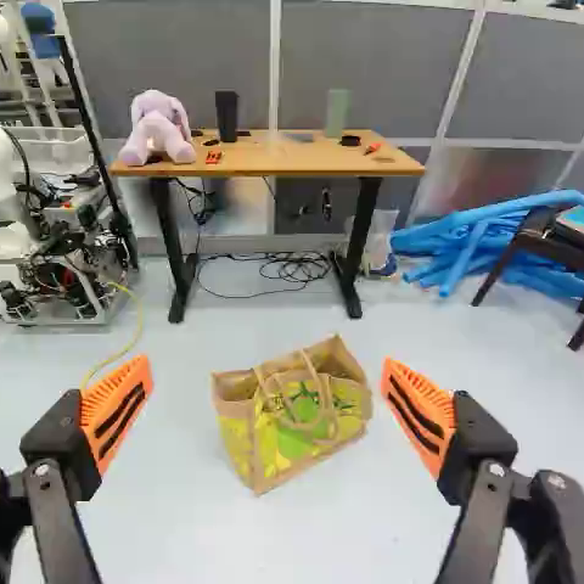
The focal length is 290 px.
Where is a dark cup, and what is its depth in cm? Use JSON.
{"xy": [226, 116], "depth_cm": 109.8}
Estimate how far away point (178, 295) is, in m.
1.47
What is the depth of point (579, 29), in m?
1.18
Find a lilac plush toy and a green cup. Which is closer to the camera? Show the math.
Lilac plush toy: pixel (158, 130), depth ≈ 93.5 cm
Green cup: pixel (337, 113), depth ≈ 123.0 cm
Depths: 93.5 < 123.0
Closer: lilac plush toy
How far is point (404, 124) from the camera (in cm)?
140.7
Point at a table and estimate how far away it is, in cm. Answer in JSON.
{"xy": [286, 156], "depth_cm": 106.2}
